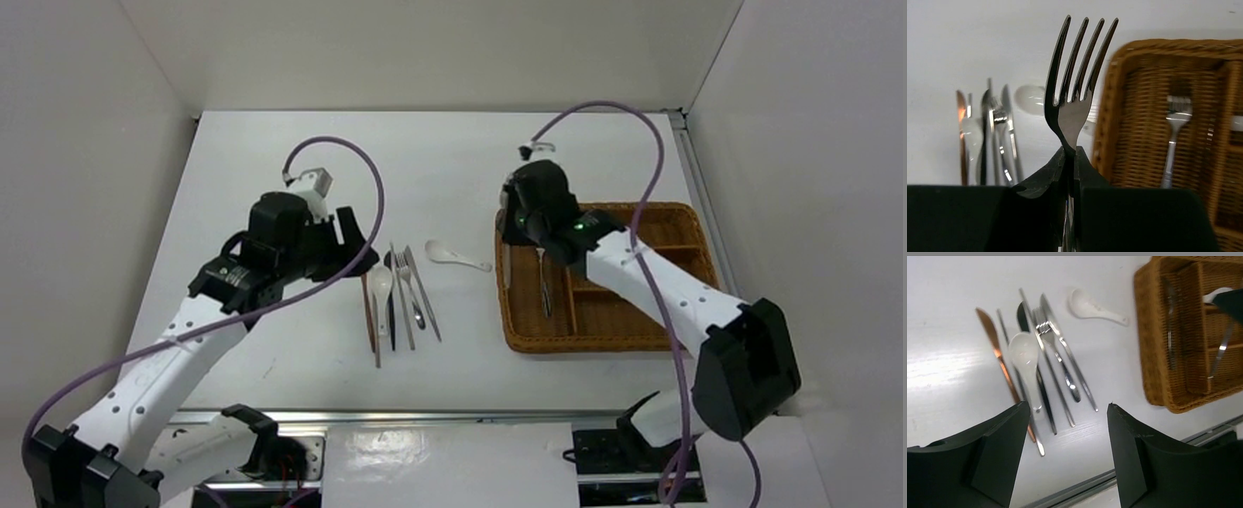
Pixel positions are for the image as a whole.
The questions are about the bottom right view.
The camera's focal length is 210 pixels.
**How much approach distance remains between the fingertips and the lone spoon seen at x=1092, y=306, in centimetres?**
It's 24.4 centimetres.

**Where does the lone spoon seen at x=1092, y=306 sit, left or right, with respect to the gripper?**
Easy: right.

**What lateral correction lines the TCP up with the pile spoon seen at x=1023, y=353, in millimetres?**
Close to 69 millimetres left.

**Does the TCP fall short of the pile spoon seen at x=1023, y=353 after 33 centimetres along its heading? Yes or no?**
no

